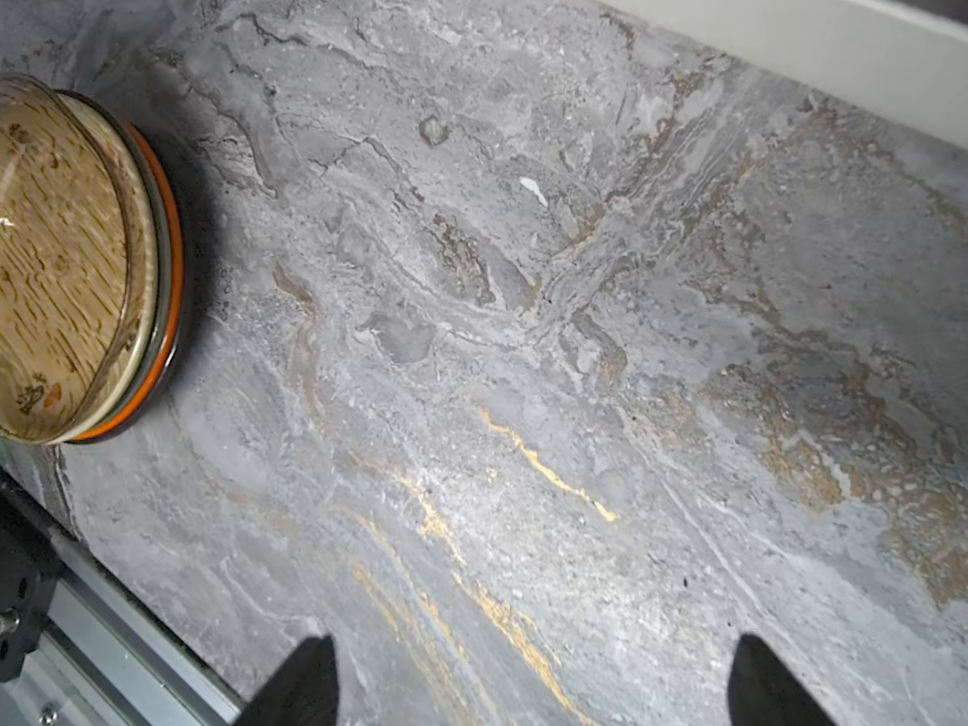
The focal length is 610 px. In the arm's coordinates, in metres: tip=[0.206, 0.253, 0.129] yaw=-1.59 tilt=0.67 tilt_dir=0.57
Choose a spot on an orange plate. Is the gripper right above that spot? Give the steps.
Orange plate: at (177, 254)
Spot straight below the gripper: (668, 508)
Offset right in the picture ≈ -0.209 m
Offset up in the picture ≈ 0.091 m
Picture right, in the arm's axes = (cos(yaw), sin(yaw)) = (cos(-1.59), sin(-1.59)) = (-0.019, -1.000)
Picture up, in the arm's axes = (-sin(yaw), cos(yaw)) = (1.000, -0.019)
Move = offset right × picture right + offset up × picture up = -0.209 × (-0.019, -1.000) + 0.091 × (1.000, -0.019) = (0.095, 0.207) m
Goal = tip + move = (0.206, 0.253) + (0.095, 0.207) = (0.301, 0.460) m
Length of the move = √(0.095² + 0.207²) = 0.228 m
Lined up (within 0.02 m)? 0.228 ≥ 0.02, so no
